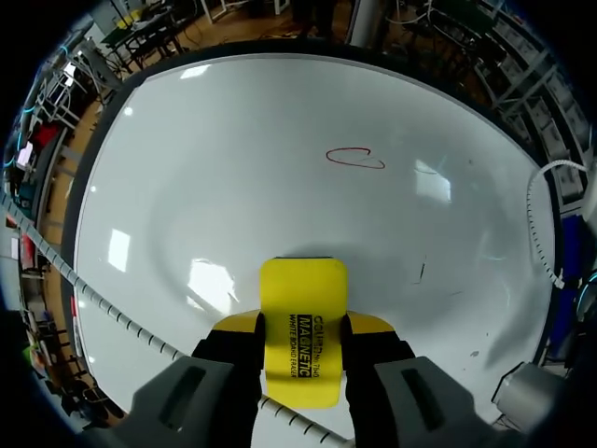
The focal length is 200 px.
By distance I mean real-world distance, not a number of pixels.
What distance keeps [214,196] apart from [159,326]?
0.443 ft

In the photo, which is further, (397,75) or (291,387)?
(397,75)

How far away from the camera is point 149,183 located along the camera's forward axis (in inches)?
6.02

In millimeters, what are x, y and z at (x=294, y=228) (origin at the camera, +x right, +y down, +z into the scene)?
(-7, 0, 145)

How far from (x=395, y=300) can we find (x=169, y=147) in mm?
258

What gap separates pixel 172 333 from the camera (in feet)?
0.43

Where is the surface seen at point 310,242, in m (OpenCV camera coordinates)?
(0.005, 0.010, 0.143)

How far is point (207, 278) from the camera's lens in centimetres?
13.9

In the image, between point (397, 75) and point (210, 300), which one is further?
point (397, 75)

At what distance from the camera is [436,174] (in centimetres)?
15.2

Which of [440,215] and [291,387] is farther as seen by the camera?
[440,215]

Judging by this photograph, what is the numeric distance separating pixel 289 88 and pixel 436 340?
287 mm

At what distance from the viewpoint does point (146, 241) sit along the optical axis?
144 millimetres

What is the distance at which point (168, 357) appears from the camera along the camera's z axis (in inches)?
4.95

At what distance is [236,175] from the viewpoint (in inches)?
5.99

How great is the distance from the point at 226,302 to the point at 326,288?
0.277ft

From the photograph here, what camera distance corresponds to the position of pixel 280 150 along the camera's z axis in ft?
0.51

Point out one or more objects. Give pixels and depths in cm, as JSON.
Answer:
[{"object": "whiteboard", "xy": [234, 159], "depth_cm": 15.4}, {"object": "eraser", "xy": [303, 309], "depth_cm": 9.8}]
